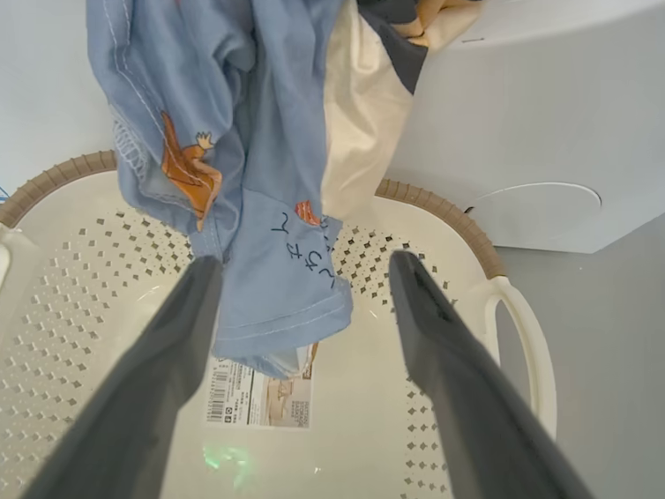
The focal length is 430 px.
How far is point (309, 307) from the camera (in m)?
0.201
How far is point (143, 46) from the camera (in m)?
0.134
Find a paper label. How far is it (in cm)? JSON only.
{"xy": [262, 398], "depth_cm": 32.7}
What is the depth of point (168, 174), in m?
0.146
